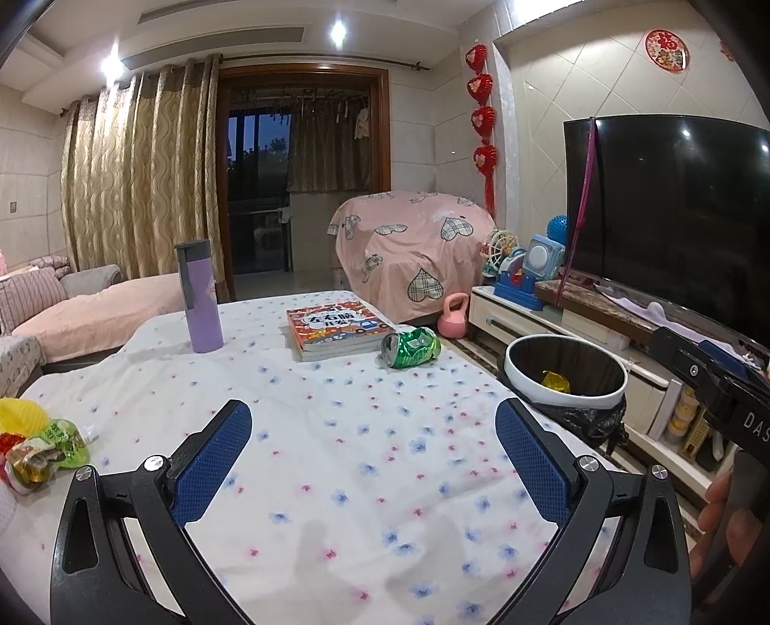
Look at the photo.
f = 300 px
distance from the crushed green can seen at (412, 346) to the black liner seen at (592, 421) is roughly 11.2 inches
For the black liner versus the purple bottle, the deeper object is the purple bottle.
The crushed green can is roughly 3.8 inches across.
